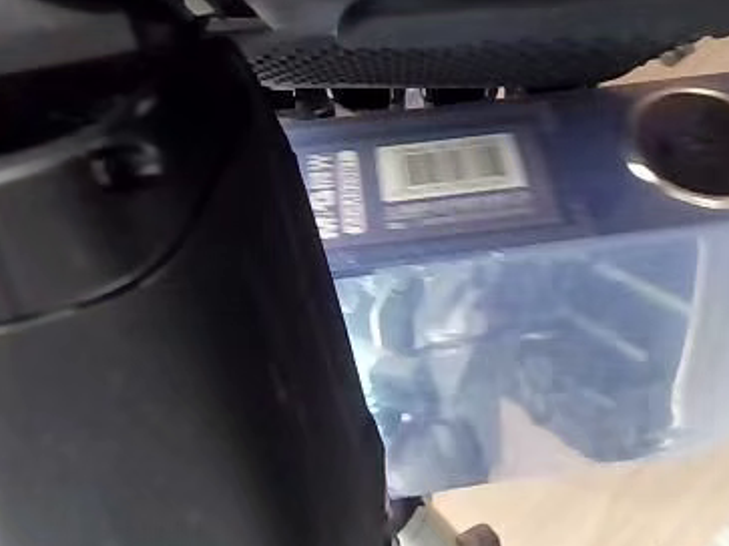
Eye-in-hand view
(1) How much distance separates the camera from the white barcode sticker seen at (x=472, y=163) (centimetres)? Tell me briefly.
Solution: The distance between the lens and the white barcode sticker seen at (x=472, y=163) is 11.0 centimetres.
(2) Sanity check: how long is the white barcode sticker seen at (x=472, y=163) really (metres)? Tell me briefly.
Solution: Measured along its longest side, the white barcode sticker seen at (x=472, y=163) is about 0.026 metres.
